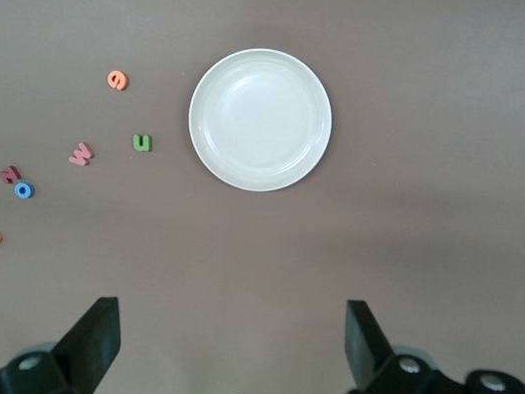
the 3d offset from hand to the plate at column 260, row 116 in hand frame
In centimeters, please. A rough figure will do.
right by 1 centimeter, up by 9 centimeters, forward by 40 centimeters
